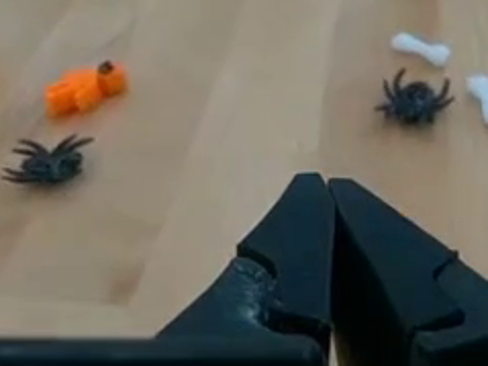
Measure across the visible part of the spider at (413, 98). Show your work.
Actual span ≈ 2.3 cm
Opposite edges: (385, 93), (445, 105)
Span in the image = √((445 − 385)² + (105 − 93)²) = 61 px
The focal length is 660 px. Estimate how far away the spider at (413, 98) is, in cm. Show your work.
Depth = focal length × actual span / span in the image = 660 × 2.3 / 61 = 24.9 cm
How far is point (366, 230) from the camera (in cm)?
8.2
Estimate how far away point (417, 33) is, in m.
0.292
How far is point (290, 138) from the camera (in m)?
0.239
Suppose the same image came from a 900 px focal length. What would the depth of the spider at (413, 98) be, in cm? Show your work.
Depth = focal length × actual span / span in the image = 900 × 2.3 / 61 = 33.9 cm
